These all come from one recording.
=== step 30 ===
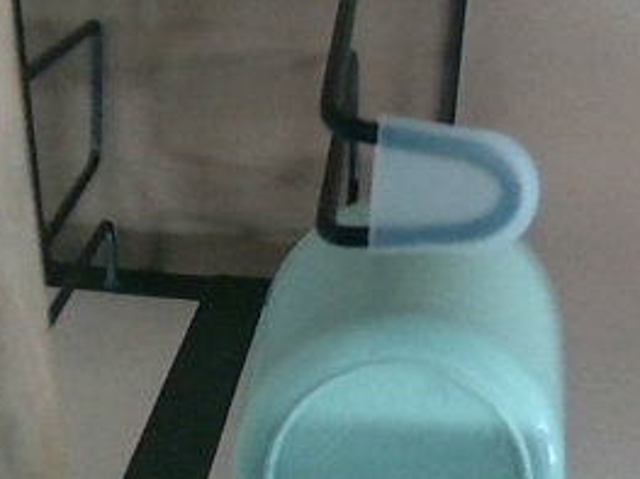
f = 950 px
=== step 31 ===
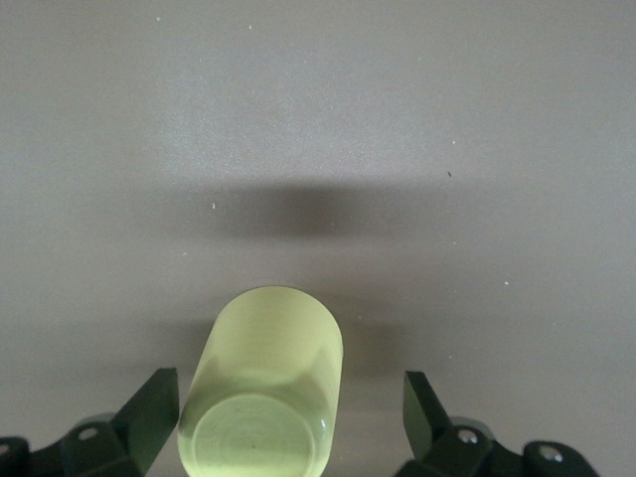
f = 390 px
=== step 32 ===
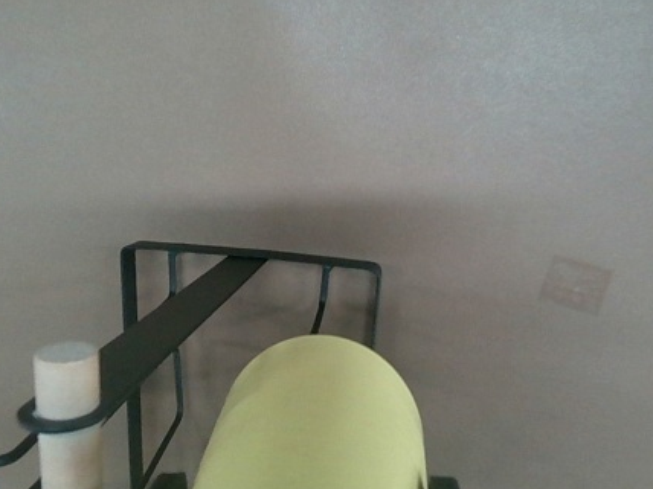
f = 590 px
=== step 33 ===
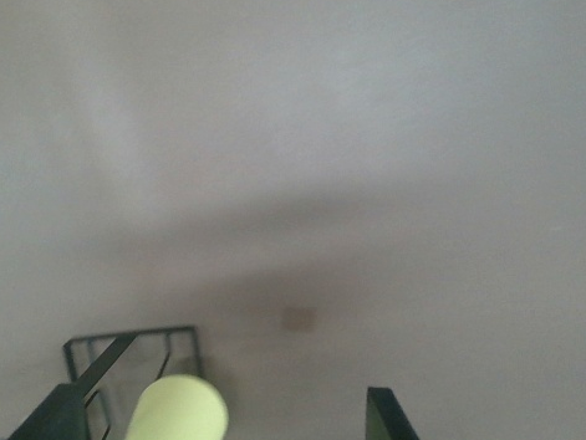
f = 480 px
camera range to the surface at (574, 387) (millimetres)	450
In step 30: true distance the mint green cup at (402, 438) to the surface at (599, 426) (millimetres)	182
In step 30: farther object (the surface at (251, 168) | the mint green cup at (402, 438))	surface at (251, 168)
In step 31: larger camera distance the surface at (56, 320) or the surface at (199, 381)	surface at (56, 320)
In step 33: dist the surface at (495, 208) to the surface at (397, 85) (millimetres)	136
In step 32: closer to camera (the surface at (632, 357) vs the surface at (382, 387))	surface at (382, 387)
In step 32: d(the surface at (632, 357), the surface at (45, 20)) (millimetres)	328
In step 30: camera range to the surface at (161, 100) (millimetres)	294
